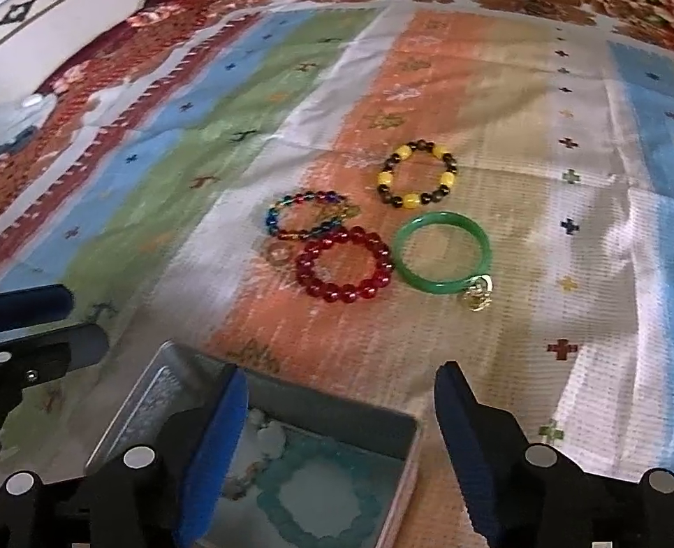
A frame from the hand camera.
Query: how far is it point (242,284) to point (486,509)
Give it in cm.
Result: 26.9
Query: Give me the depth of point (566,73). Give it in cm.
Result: 44.4
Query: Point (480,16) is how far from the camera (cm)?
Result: 57.3
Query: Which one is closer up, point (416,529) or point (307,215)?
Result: point (416,529)
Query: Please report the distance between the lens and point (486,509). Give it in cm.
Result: 7.0
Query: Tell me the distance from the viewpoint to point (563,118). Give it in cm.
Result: 38.5
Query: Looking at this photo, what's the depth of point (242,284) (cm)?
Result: 31.8
